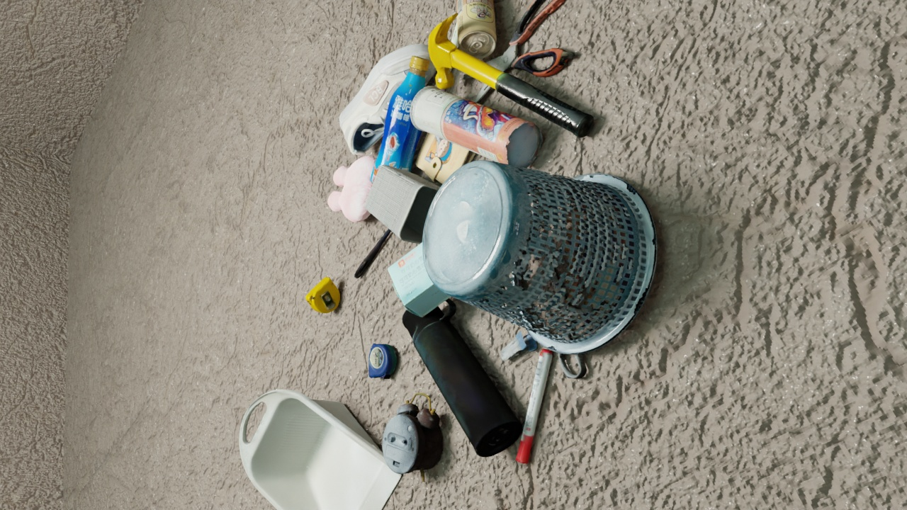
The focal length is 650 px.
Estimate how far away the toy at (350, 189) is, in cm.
117.7
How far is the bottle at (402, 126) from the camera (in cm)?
105.8
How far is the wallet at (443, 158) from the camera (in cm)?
103.0
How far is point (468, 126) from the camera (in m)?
0.91
